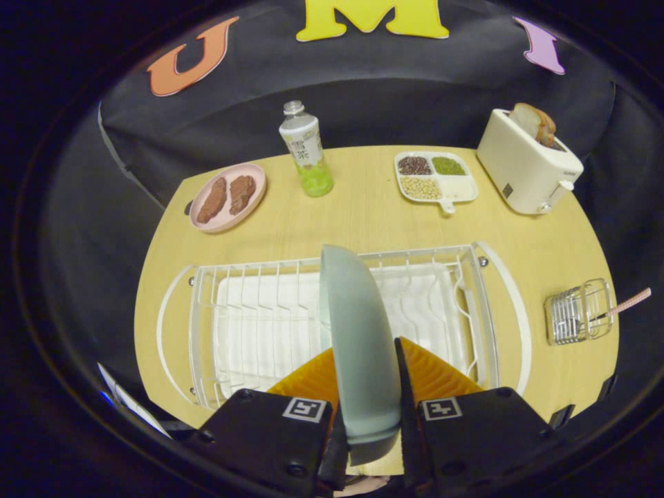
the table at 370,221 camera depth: 40 cm
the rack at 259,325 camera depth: 32 cm
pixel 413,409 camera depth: 6 cm
